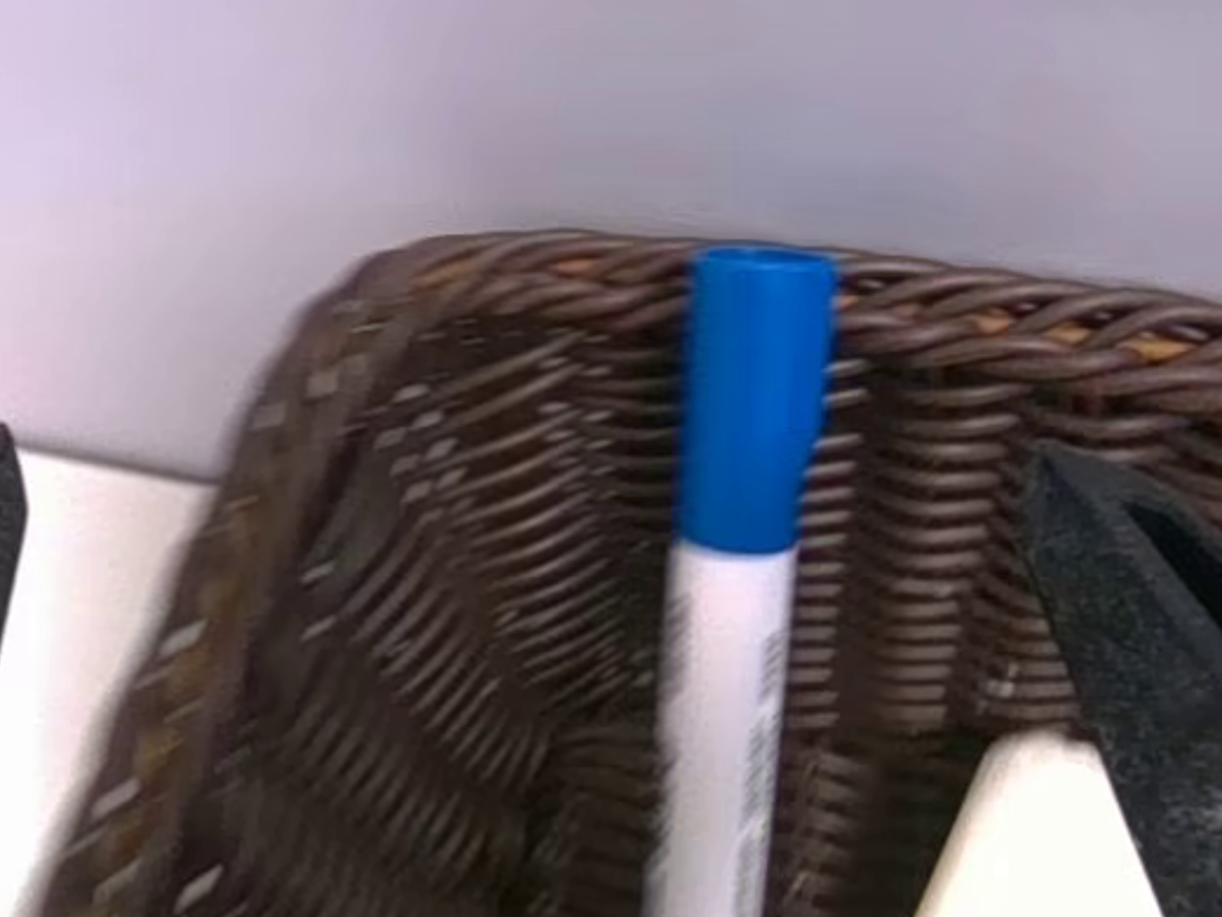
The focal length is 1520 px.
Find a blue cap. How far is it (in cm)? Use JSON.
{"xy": [756, 289], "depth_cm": 18.5}
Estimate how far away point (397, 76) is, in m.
0.208
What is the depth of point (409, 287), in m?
0.218
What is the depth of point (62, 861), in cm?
18.7
